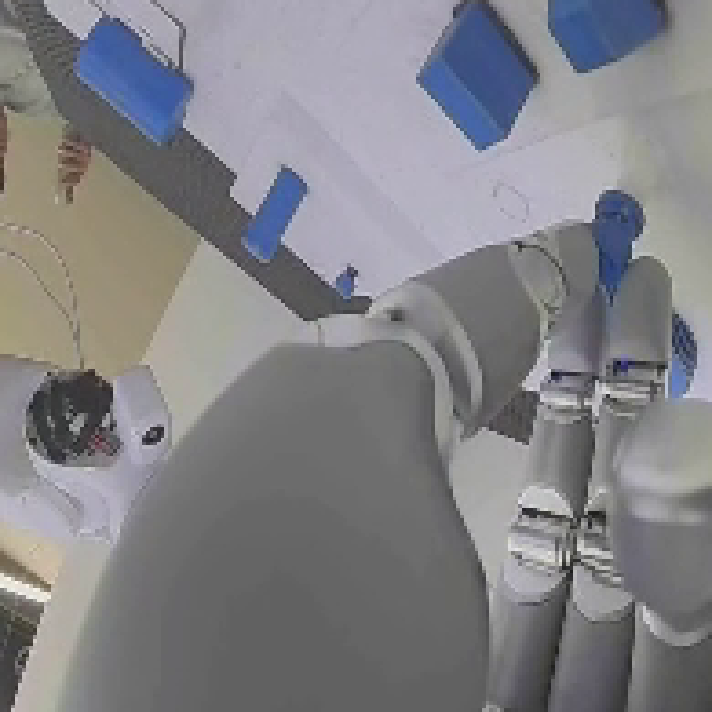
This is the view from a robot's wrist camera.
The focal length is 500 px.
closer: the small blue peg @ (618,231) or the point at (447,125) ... the small blue peg @ (618,231)
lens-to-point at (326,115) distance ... 20.2cm
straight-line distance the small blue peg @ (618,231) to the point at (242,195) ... 26.6cm
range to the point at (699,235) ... 11.6cm
